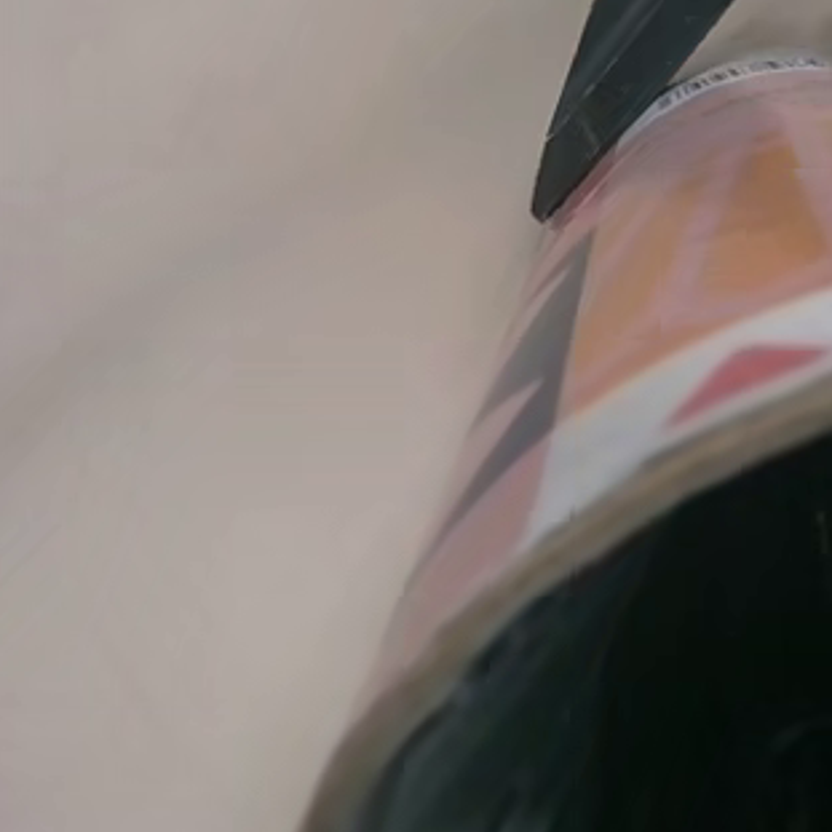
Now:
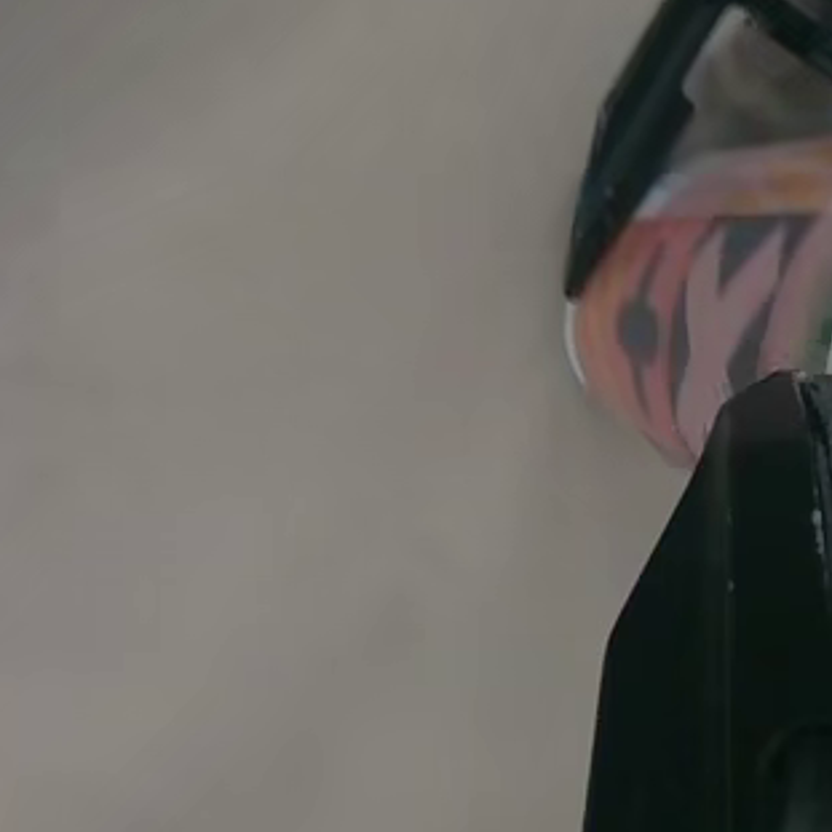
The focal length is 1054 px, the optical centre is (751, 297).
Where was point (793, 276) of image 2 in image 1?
moved
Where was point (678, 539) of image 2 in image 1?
on the gripper
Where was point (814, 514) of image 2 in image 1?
on the gripper
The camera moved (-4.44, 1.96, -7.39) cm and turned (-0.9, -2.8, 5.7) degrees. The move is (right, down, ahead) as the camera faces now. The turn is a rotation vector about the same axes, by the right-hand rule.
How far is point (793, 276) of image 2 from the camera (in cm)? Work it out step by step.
In image 1: it moved, so can't triangulate
Depth by eye ≈ 11.4 cm
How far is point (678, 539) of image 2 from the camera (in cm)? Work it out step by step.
In image 1: it moves with the camera, so can't triangulate
Depth by eye ≈ 7.2 cm
